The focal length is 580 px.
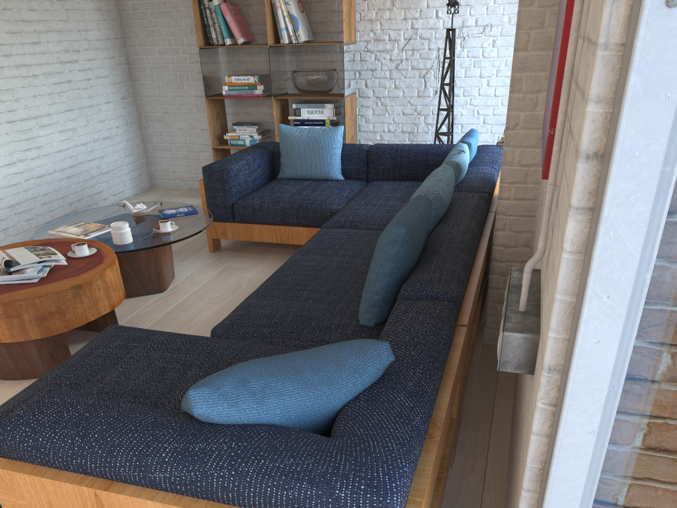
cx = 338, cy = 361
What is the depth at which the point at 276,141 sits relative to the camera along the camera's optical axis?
5.20 meters

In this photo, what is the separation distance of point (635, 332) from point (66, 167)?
5354mm

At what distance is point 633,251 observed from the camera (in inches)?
32.7

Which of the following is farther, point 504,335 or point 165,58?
point 165,58

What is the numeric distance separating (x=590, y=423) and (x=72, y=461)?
1.12 meters

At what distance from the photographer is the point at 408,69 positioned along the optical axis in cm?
497

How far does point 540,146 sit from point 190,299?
2184mm

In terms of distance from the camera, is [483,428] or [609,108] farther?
[483,428]

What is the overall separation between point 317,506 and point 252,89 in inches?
190

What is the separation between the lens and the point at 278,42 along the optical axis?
497 centimetres

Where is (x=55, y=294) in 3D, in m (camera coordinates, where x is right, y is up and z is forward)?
(-1.28, 0.30, 2.60)

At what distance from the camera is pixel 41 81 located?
4.69 metres

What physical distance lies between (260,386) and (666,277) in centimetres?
94

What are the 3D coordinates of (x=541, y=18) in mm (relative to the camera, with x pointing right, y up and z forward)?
(792, 1336, 2245)

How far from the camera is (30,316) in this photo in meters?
2.58

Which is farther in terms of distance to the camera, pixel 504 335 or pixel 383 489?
pixel 504 335

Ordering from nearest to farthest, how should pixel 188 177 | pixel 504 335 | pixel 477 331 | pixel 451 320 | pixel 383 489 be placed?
pixel 383 489, pixel 504 335, pixel 451 320, pixel 477 331, pixel 188 177

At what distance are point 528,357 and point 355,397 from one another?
44 cm

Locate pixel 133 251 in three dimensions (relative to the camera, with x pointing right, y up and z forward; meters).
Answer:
(-1.14, 0.61, 3.20)

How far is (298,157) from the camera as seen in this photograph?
4436mm

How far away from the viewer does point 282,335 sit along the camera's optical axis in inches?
90.1

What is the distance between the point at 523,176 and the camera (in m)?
2.55

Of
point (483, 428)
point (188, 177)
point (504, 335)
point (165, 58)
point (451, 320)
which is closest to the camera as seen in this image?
point (504, 335)
